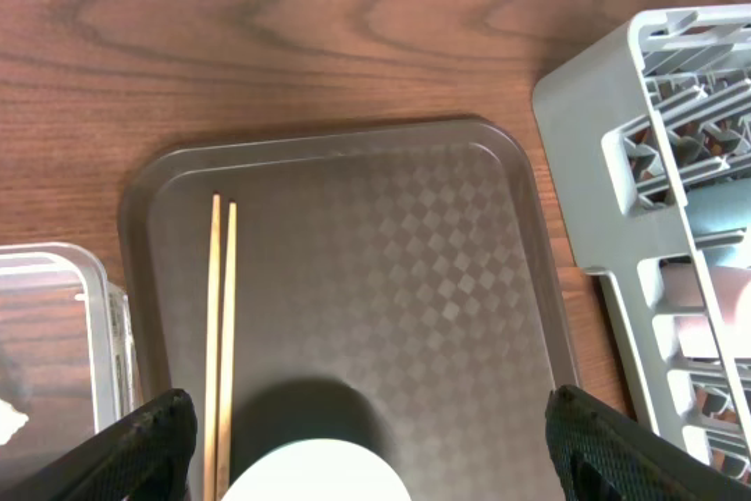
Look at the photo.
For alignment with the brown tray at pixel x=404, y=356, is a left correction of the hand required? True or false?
False
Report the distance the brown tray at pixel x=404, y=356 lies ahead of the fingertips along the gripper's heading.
That'd be 18.8cm.
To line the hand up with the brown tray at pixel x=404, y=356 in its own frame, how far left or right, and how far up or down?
Shift 2.4cm right and 13.9cm down.
